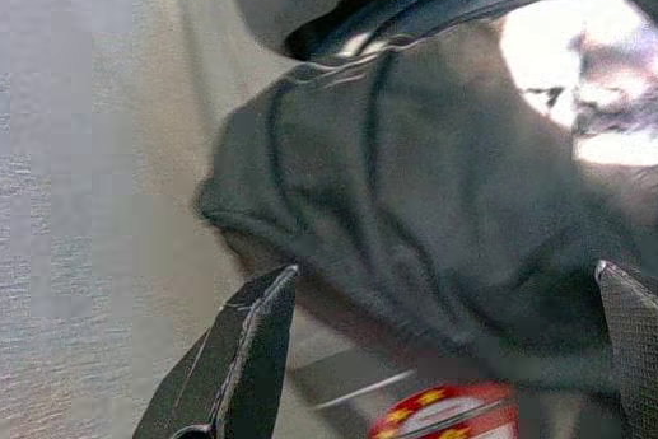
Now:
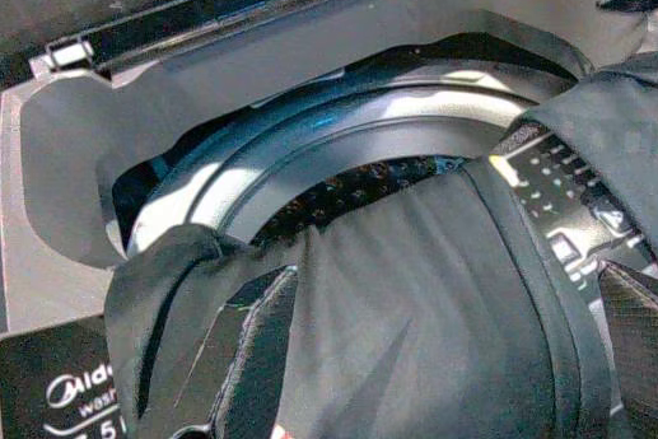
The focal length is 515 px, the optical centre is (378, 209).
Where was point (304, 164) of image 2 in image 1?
hidden
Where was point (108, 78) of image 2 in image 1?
out of view
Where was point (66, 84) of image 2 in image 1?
out of view
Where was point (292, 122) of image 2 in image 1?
out of view
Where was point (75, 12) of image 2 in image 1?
out of view
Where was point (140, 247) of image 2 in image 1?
hidden
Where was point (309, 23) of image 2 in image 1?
out of view
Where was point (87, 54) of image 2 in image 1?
out of view
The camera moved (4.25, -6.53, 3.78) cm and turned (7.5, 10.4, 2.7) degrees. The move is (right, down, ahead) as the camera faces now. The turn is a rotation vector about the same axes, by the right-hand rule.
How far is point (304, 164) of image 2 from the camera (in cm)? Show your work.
Match in image 1: hidden, so can't triangulate
Estimated depth ≈ 56.0 cm
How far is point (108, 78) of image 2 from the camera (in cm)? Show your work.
Match in image 1: out of view, so can't triangulate
Estimated depth ≈ 40.2 cm
